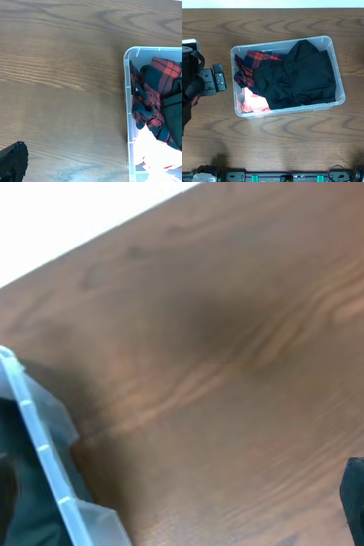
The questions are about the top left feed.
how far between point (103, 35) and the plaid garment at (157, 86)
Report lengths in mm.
258 mm.
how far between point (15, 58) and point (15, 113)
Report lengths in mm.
160 mm.
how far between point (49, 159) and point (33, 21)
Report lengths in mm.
406 mm.
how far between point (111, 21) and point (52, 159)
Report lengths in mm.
428 mm.
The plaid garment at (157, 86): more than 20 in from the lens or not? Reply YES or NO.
NO.
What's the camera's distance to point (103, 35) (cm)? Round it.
50 cm.
